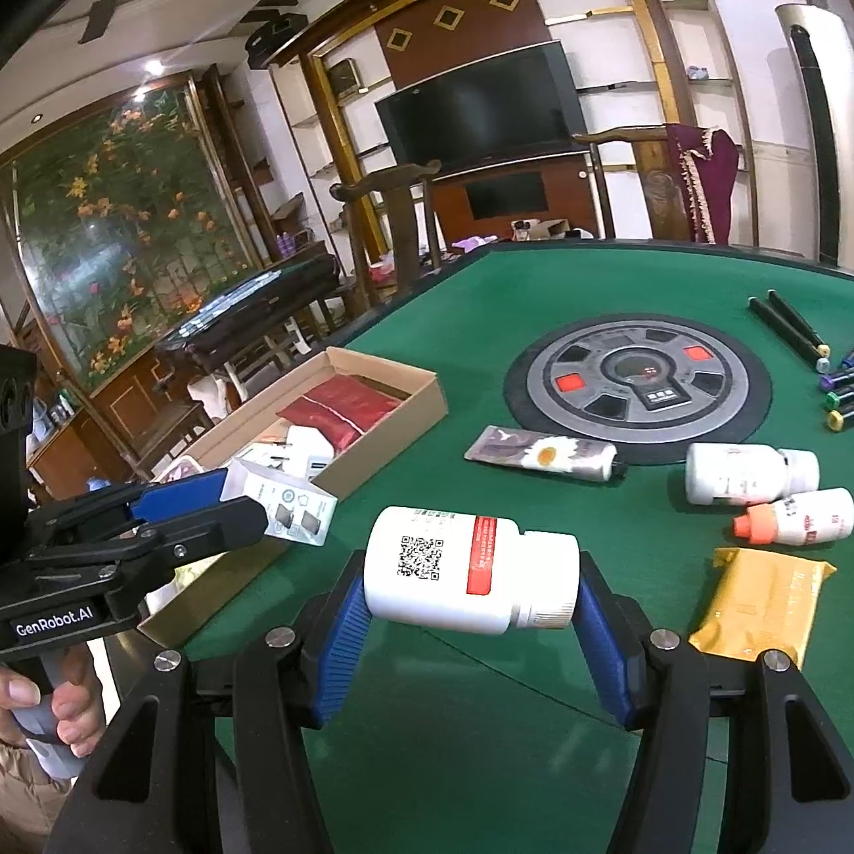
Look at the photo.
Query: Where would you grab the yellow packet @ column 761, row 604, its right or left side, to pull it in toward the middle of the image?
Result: left
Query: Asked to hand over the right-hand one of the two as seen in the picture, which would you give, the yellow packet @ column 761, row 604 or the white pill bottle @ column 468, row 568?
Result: the yellow packet
